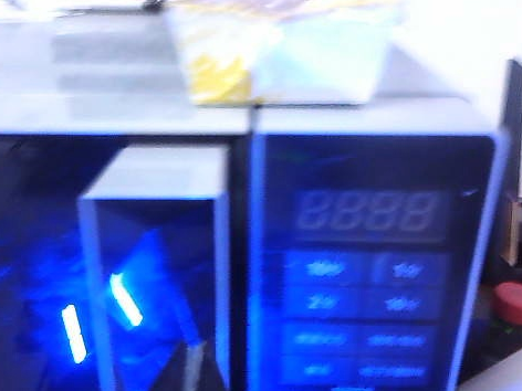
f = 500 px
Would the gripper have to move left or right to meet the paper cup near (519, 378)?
Right.
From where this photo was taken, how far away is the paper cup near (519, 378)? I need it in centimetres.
27.5 cm.
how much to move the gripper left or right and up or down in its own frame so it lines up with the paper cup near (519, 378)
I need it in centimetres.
Right: 15.9 cm; down: 16.9 cm.
